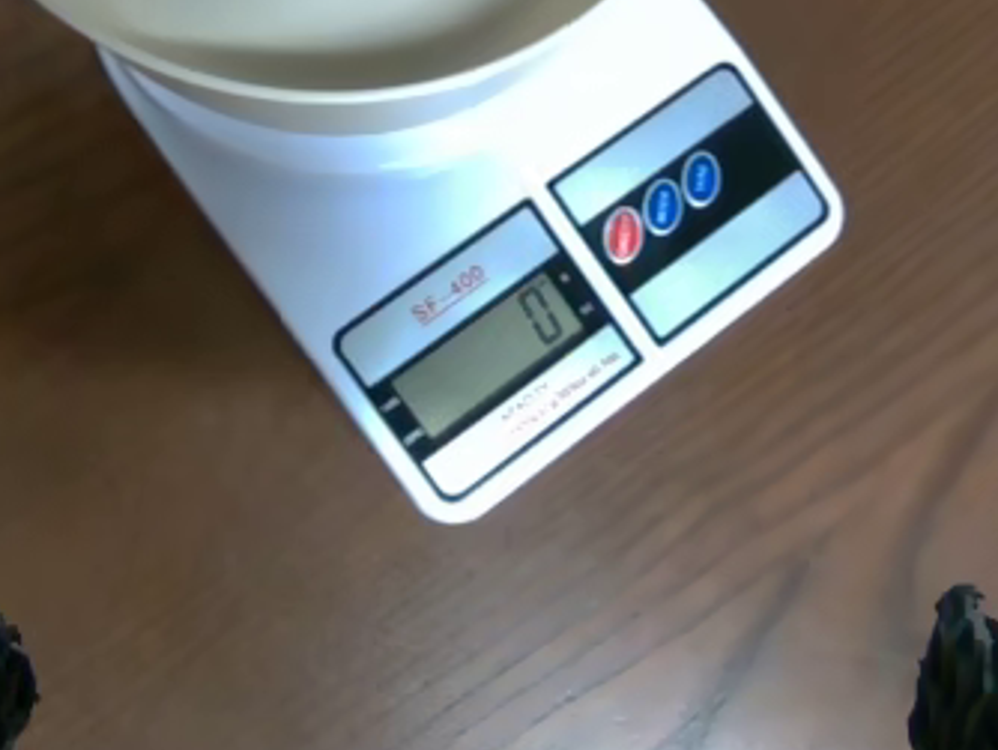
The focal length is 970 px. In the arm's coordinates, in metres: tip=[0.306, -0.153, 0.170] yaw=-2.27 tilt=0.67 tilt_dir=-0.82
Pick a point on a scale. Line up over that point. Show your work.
Scale: pixel (494, 282)
Where the gripper would land: (412, 580)
Gap right in the picture ≈ 0.020 m
Gap up in the picture ≈ 0.080 m
Picture right, in the arm's axes = (cos(yaw), sin(yaw)) = (cos(-2.27), sin(-2.27)) = (-0.644, -0.765)
Picture up, in the arm's axes = (-sin(yaw), cos(yaw)) = (0.765, -0.644)
Move = gap right × picture right + gap up × picture up = 0.020 × (-0.644, -0.765) + 0.080 × (0.765, -0.644) = (0.048, -0.067) m
New position = tip + move = (0.306, -0.153) + (0.048, -0.067) = (0.354, -0.220) m
Length of the move = √(0.048² + (-0.067)²) = 0.082 m
Lined up before the move (within 0.02 m)? 0.082 ≥ 0.02, so no
